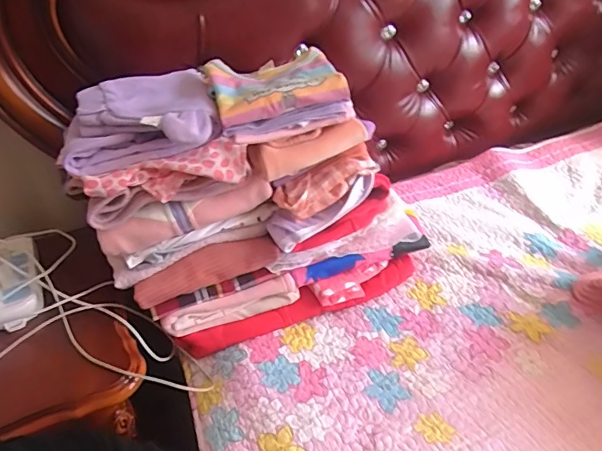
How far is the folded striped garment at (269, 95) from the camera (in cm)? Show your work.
Opposite edges: (216, 108), (345, 78)
True size ≈ 18.0 cm
Apparent size = sqrt((345 - 216)^2 + (108 - 78)^2) = 132 px
Focal length ≈ 470 px
Depth = focal length * true size / apparent size = 470 * 18.0 / 132 = 64.1 cm
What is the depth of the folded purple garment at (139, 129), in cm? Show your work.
Opposite edges: (57, 160), (219, 119)
True size ≈ 21.7 cm
Apparent size = sqrt((219 - 57)^2 + (160 - 119)^2) = 167 px
Depth = focal length * true size / apparent size = 470 * 21.7 / 167 = 61.1 cm
